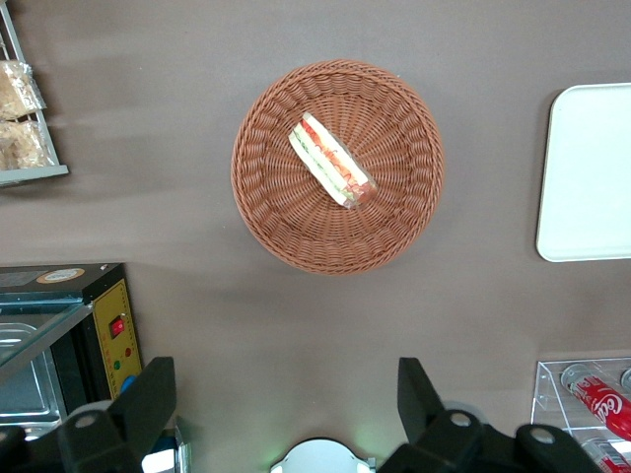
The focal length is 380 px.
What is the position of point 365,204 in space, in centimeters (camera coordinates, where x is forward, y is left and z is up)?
(58.1, -7.1, 5.6)

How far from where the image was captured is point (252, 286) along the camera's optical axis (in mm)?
631

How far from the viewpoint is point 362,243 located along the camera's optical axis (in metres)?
0.59

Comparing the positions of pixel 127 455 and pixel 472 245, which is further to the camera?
pixel 472 245

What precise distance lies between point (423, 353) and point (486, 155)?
34.5 centimetres

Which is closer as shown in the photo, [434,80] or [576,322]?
[434,80]

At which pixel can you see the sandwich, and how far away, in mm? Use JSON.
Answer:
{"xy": [332, 173], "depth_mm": 472}

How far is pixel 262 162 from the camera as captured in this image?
0.56 metres

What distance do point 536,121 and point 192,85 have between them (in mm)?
508

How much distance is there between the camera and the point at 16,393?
0.55m

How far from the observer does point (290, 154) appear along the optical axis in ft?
1.85

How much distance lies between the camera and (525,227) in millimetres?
606

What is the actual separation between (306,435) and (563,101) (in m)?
0.70

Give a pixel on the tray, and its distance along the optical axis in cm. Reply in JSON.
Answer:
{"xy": [592, 177], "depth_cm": 58.2}

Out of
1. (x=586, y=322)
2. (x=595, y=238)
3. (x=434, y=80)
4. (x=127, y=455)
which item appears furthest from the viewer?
(x=586, y=322)

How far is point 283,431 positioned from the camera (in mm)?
707

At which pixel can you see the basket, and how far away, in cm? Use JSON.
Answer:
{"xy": [266, 207], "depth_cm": 57.6}

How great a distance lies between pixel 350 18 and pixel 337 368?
0.55m

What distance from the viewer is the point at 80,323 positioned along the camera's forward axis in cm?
50.5

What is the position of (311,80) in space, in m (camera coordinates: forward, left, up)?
(0.504, 0.009, 0.213)
